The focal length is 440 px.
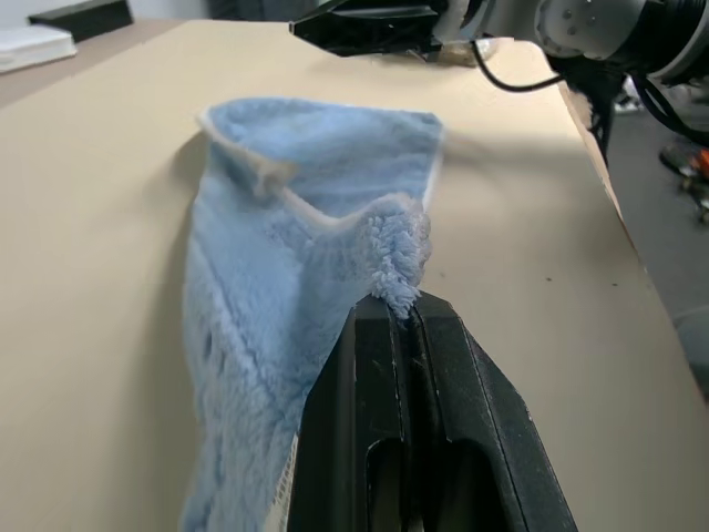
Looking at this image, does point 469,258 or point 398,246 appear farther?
point 469,258

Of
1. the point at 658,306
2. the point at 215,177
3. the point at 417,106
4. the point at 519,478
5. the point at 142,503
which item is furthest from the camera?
the point at 417,106

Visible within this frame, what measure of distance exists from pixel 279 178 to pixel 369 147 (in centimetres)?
10.9

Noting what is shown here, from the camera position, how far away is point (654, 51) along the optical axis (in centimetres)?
26.4

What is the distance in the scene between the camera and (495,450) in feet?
0.19

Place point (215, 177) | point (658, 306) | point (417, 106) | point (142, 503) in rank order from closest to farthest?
1. point (142, 503)
2. point (658, 306)
3. point (215, 177)
4. point (417, 106)

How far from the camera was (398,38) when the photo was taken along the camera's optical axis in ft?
0.94

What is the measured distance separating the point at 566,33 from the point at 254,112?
250 mm

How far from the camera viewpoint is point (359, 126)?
384 millimetres

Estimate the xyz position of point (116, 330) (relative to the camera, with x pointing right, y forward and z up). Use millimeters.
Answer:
(-116, 215, -32)

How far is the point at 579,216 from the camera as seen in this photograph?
298 mm

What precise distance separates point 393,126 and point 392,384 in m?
0.36

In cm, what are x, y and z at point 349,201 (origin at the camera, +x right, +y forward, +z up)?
(-0.2, 29.9, 4.5)

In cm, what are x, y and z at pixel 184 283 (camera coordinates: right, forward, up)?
(-8.9, 23.2, -0.8)

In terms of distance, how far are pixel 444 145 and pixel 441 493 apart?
354mm

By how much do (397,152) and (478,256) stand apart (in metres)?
0.14

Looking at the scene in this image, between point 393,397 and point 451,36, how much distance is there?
28.8cm

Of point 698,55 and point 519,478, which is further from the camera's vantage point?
point 698,55

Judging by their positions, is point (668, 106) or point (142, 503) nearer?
point (142, 503)

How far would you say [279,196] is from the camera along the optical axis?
26.0cm

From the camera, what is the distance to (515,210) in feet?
1.00

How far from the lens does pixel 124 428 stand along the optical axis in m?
0.17

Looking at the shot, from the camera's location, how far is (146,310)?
0.734ft
